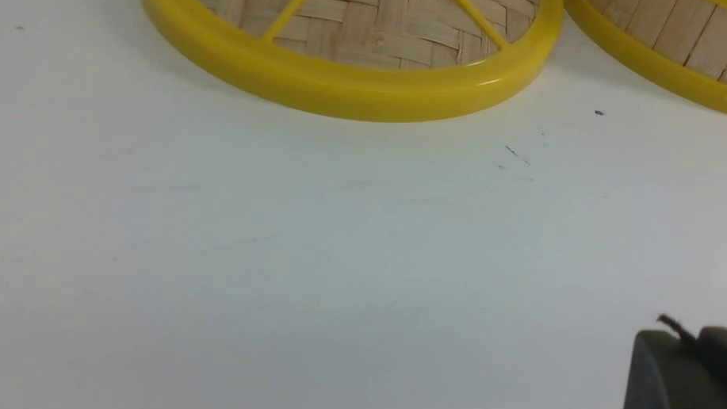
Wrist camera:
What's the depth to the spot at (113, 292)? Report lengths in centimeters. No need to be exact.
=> The depth is 24 centimeters.
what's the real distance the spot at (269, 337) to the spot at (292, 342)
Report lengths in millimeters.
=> Somewhere around 8 millimeters.
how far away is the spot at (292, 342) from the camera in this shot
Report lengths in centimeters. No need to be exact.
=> Somewhere near 24 centimeters.
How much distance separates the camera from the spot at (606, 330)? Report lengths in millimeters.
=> It's roughly 258 millimeters from the lens.
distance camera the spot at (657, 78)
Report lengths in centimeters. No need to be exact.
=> I'd estimate 38 centimeters.
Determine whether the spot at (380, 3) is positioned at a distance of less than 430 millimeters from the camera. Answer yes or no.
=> yes
